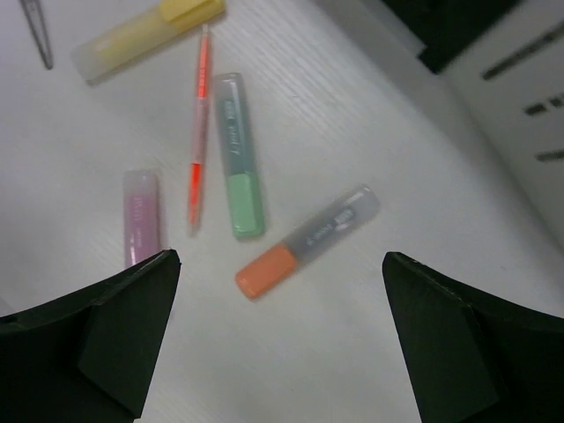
Along the camera's viewing axis, the point at (521, 237) is 10.0 in out.
The nearer to the camera, of the point at (532, 381) and the point at (222, 108), is the point at (532, 381).
For the point at (545, 157) versus the point at (61, 188), the deeper object is the point at (61, 188).
A straight line from the point at (545, 157) to the point at (515, 217) would be 2.3 in long.
